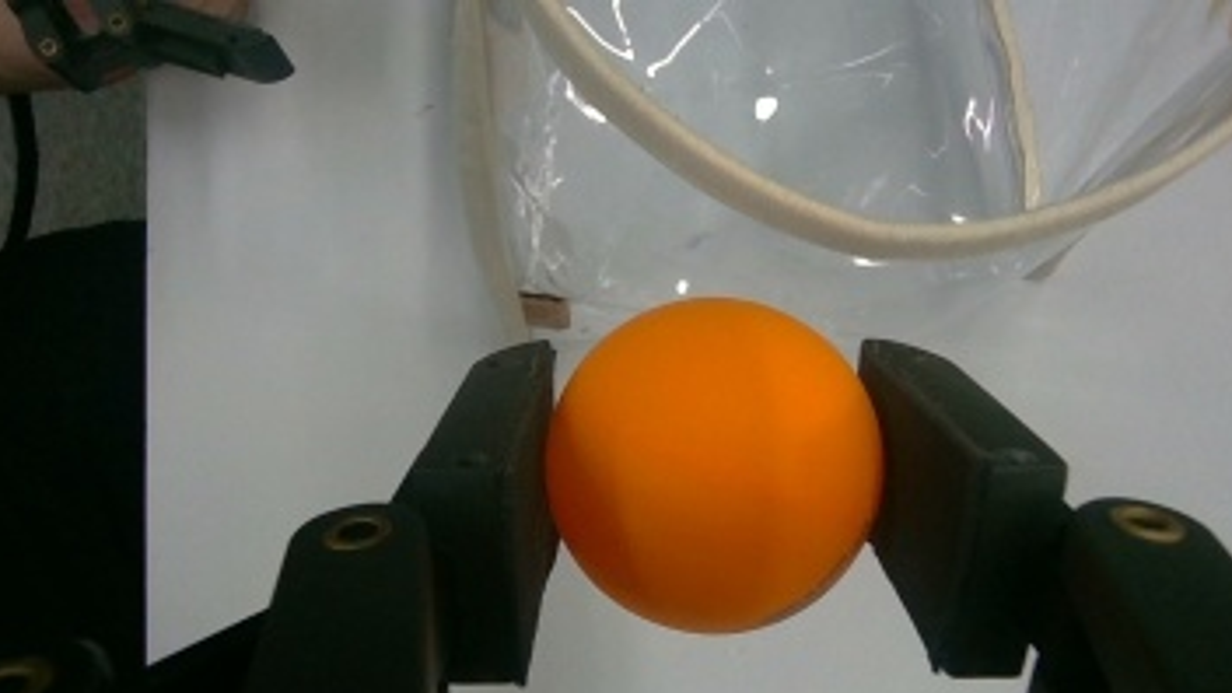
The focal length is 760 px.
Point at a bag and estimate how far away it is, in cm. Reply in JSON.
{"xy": [792, 152], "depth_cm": 34.2}
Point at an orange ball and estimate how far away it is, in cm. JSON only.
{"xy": [712, 442], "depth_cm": 8.8}
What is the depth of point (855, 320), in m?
0.329
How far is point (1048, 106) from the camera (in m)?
0.338
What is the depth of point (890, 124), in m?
0.341
